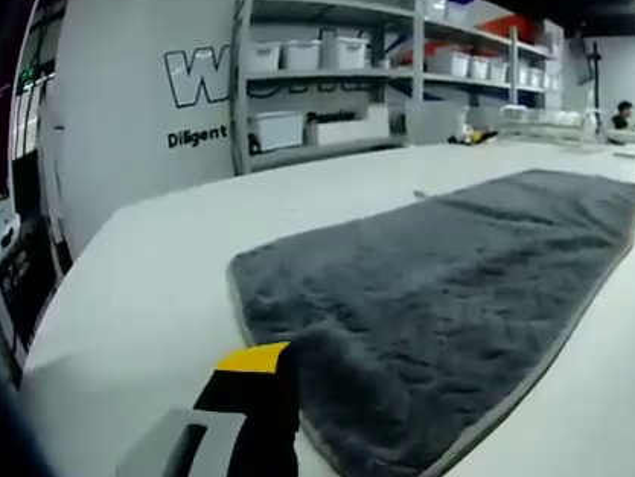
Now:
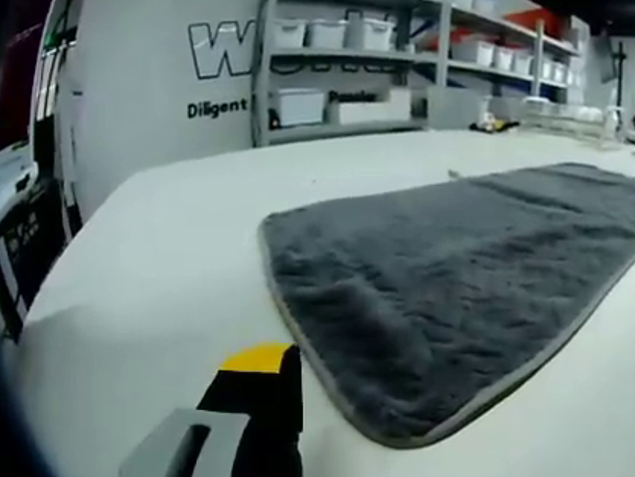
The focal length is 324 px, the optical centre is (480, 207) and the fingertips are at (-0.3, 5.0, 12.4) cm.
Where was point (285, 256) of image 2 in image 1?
[255, 301]
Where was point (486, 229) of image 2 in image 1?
[456, 252]
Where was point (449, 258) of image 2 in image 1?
[421, 289]
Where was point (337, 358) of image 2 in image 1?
[316, 410]
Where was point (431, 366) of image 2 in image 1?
[411, 409]
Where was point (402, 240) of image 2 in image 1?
[371, 272]
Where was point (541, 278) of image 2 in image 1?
[516, 301]
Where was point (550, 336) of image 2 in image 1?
[530, 363]
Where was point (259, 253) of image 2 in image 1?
[231, 298]
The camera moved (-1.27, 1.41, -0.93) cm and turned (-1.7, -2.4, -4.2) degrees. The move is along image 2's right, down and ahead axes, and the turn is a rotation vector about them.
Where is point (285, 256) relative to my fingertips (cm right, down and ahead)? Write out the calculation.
Match in image 1: (255, 301)
Lens distortion: too large to triangulate
Depth by eye: about 24.8 cm
Right of the camera: about -17.3 cm
Down from the camera: about 4.4 cm
Offset = (right, down, depth) - fingertips = (-17.3, 4.4, 24.8) - (-0.3, 5.0, 12.4) = (-17.0, -0.6, 12.4) cm
Would closing now pinch that exact spot? no
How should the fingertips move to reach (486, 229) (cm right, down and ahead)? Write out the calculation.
Match in image 1: (456, 252)
Lens distortion: too large to triangulate
Depth by eye: about 34.5 cm
Right of the camera = (x - centre x) * depth / focal length = (486 - 480) * 34.5 / 324 = 0.6 cm
Down from the camera = (y - centre y) * depth / focal length = (229 - 207) * 34.5 / 324 = 2.3 cm
Offset = (right, down, depth) - fingertips = (0.6, 2.3, 34.5) - (-0.3, 5.0, 12.4) = (0.9, -2.7, 22.1) cm
Would closing now pinch that exact spot? no
